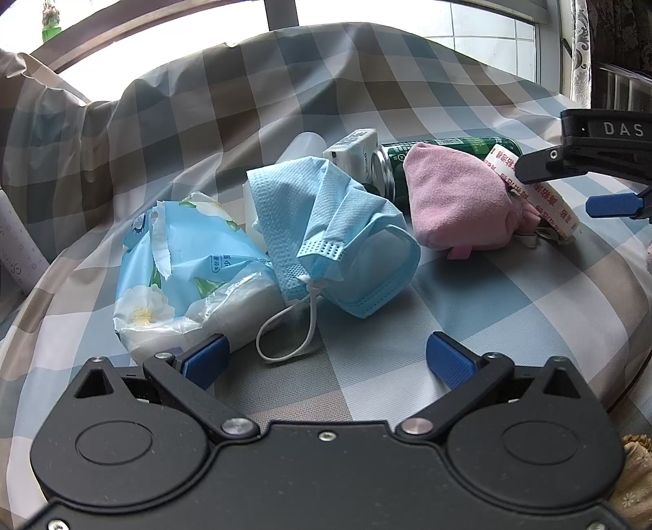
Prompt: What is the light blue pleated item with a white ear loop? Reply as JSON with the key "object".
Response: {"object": "face mask"}

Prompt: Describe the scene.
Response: A small pile of items, including a face mask, a flower-printed plastic pack, a green can and a pink fabric item, sits on a checked cloth. Black gripper parts with blue pads are visible in the foreground, and another black device reaches in from the right. Bright windows are behind the cloth.

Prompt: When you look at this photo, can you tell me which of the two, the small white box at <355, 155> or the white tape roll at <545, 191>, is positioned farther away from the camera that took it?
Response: small white box

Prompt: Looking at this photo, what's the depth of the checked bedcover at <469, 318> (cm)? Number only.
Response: 15.3

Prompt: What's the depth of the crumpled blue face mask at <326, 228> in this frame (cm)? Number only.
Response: 14.3

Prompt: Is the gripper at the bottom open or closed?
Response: It is open.

